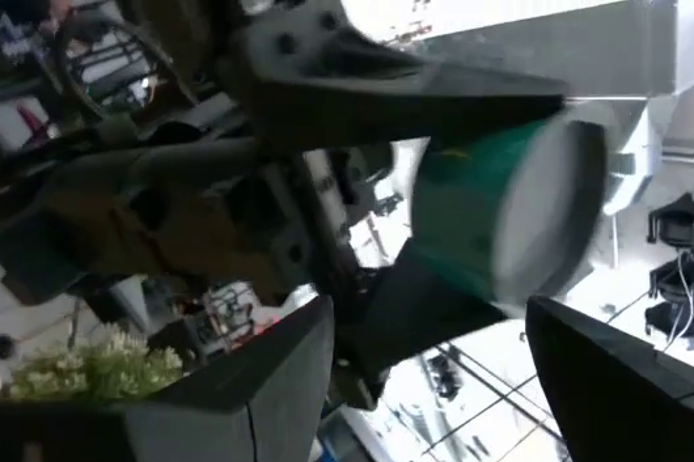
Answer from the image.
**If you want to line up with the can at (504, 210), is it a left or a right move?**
Right.

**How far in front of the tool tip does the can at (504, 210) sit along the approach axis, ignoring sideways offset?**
1.3 cm.

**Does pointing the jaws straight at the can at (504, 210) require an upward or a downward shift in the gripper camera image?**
Up.

